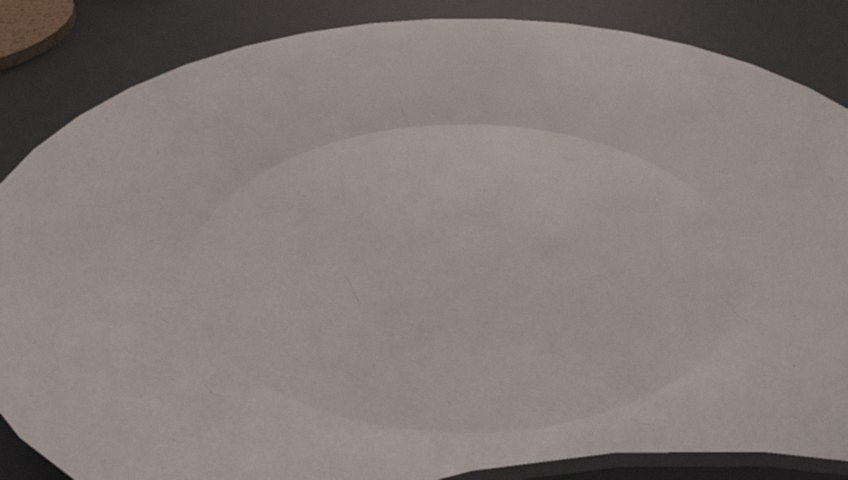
The camera depth at the plate at x=429, y=260 is 30.4 centimetres.
In camera coordinates, point x=98, y=427 has a depth of 24.1 centimetres.
Going straight from point x=138, y=66 to the plate at x=429, y=260 covers 14.9 centimetres.
Given point x=195, y=334 and point x=517, y=453, the farther one from the lens is point x=195, y=334.
Of point x=138, y=66 and point x=557, y=297, the more remote from the camera is point x=138, y=66.
The camera sees point x=239, y=76 at a depth of 36.8 centimetres.
Along the camera's viewing axis, point x=127, y=48 is 41.8 centimetres out.
